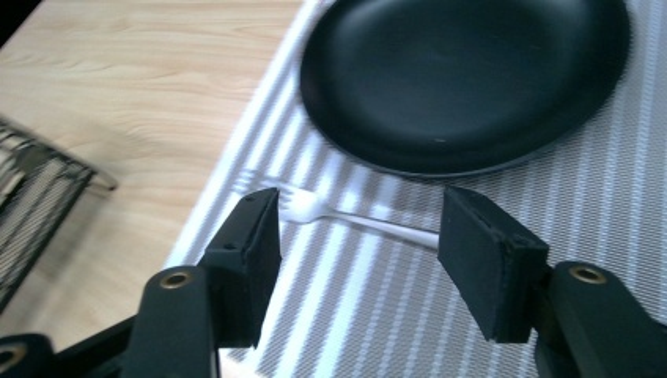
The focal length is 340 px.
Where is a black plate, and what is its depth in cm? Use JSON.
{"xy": [450, 82], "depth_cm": 24.0}
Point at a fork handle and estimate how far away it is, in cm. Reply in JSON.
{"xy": [420, 237], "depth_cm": 20.7}
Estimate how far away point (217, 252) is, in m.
0.070
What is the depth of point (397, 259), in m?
0.207
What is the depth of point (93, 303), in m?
0.261
